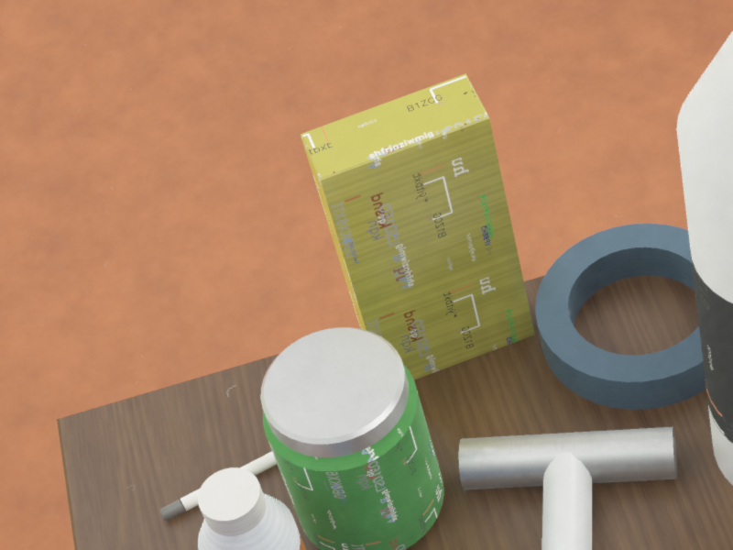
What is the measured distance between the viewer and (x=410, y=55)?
229.7cm

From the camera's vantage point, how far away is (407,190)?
102.0 cm

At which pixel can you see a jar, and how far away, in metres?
(352, 441), 0.976 metres

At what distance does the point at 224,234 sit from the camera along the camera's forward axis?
216.9 cm

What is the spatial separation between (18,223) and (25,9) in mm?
363

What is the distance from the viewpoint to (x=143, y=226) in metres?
2.20

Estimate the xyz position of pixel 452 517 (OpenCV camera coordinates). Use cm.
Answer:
(4.5, 12.6, 106.0)

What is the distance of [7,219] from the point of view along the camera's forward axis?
2.25 metres

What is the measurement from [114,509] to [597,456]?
0.27 meters

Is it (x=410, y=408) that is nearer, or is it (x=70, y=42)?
(x=410, y=408)

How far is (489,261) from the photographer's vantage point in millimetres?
1076

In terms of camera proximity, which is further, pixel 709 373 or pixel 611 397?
pixel 611 397

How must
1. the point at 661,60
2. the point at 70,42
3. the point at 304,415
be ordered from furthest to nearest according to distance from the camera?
the point at 70,42
the point at 661,60
the point at 304,415

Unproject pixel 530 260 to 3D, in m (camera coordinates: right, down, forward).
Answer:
(0.166, -0.014, 2.060)

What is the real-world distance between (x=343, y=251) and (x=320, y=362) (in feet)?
0.21

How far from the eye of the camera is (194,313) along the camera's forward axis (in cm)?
210.3

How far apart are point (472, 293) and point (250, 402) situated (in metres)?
0.14

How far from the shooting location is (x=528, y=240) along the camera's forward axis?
2079 mm
